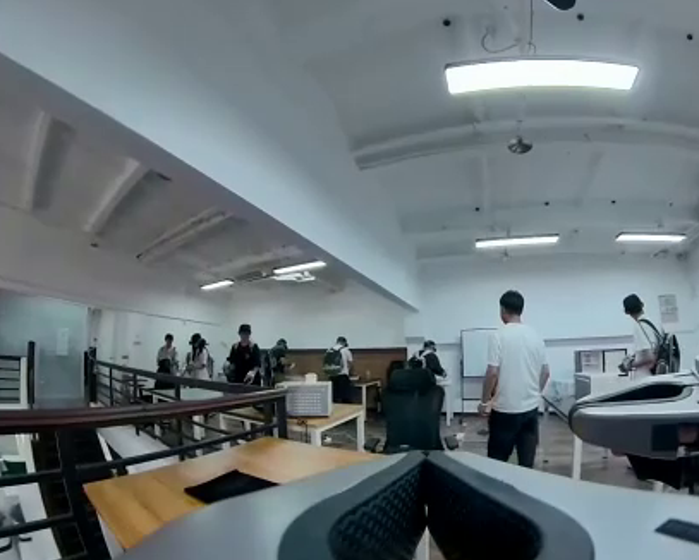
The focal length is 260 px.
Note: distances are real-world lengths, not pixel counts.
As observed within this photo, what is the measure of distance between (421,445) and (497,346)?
3.197 feet

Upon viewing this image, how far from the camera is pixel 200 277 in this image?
626.4 cm

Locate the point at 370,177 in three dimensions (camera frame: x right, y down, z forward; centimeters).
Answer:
(22.5, -130.8, 330.2)

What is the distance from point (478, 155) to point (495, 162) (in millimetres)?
426

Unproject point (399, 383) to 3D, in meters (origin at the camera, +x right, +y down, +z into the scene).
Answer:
(0.374, 0.825, 1.925)

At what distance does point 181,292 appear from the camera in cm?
577.5

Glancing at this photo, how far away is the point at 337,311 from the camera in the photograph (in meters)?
5.834

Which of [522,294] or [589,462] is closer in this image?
[589,462]

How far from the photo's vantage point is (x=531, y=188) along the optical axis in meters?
2.961

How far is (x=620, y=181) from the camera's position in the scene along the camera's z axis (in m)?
2.248

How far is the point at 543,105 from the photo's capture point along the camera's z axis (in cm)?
186.6

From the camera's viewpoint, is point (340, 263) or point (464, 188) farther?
point (464, 188)

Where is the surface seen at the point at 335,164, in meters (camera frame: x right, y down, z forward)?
(-0.166, -1.155, 2.603)

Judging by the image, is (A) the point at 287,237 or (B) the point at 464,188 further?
(B) the point at 464,188

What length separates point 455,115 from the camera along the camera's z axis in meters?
2.324

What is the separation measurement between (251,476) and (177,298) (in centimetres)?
595.7

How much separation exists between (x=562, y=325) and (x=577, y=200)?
2218mm

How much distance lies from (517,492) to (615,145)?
11.153 feet

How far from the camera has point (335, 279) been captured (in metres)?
5.904

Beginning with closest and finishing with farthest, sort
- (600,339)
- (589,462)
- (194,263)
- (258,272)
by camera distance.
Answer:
(589,462)
(600,339)
(258,272)
(194,263)

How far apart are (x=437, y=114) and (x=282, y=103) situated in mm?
1469

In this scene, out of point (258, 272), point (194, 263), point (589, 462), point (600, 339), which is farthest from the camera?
point (194, 263)

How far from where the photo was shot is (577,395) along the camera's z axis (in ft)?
5.085
